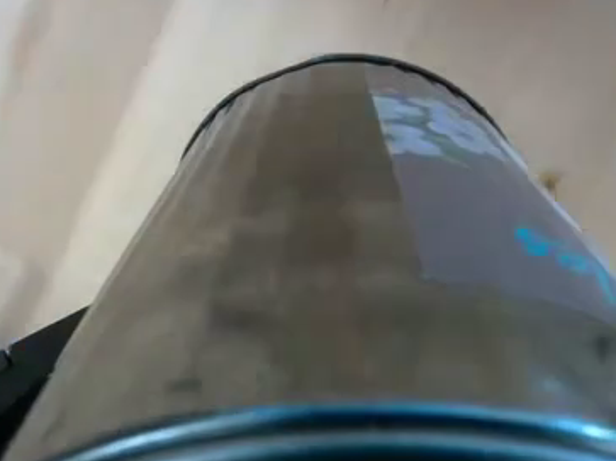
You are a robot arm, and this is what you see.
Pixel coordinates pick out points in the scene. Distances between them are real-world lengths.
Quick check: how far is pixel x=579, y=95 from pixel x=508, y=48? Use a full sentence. A string stretched from pixel x=579, y=95 to pixel x=508, y=48 would measure 37 millimetres.
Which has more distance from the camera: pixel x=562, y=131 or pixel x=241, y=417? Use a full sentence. Given pixel x=241, y=417 and pixel x=562, y=131, the farther one from the lens is pixel x=562, y=131.
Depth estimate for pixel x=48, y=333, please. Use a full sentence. In this image, the depth of pixel x=48, y=333 is roughly 81 millimetres.
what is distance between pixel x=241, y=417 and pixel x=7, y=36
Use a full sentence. As the crow flies, pixel x=241, y=417 to pixel x=7, y=36 is 228 millimetres.
